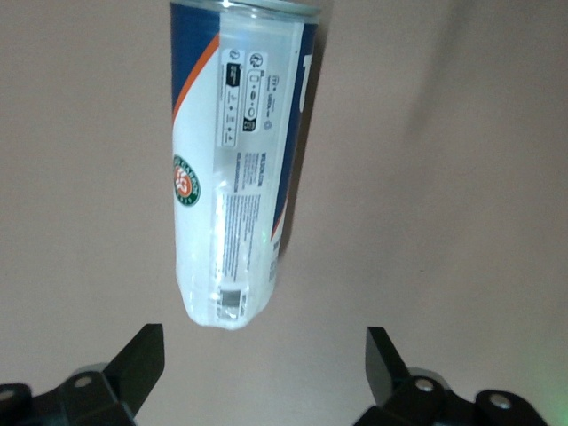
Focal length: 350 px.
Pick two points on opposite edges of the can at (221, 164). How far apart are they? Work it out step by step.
Real span ≈ 6.6 cm
Endpoints: (173, 164), (291, 164)
Span in pixels = 291 - 173 = 118 px
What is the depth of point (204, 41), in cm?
14.9
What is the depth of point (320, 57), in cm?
21.3
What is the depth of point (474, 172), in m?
0.24
